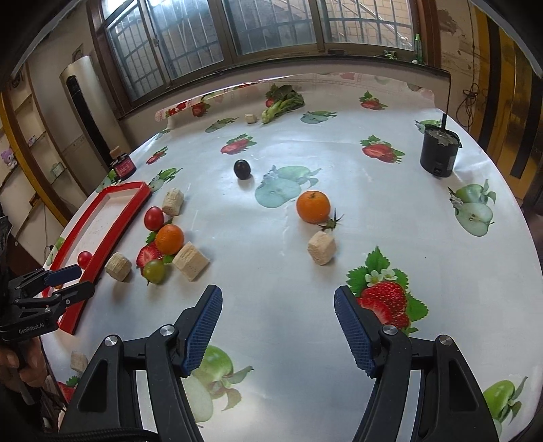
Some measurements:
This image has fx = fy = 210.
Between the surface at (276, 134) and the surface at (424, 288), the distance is 36.6 centimeters.
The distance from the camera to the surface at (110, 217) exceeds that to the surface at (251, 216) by 8.0 centimeters.
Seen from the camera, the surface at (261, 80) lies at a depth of 45.0 centimeters.
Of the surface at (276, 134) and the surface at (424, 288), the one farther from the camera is the surface at (276, 134).
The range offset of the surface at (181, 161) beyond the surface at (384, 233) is 20.2 centimeters.
